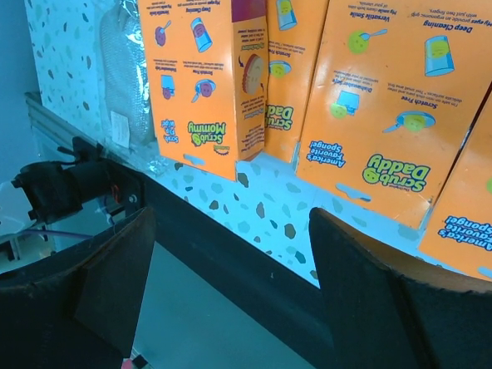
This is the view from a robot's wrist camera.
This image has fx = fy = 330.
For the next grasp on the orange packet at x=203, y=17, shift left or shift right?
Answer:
Left.
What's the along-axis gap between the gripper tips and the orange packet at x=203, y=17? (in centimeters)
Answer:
About 14.6 cm.
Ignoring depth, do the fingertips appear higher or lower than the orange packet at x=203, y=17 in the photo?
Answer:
Lower.
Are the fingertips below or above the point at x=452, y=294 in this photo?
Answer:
Above.
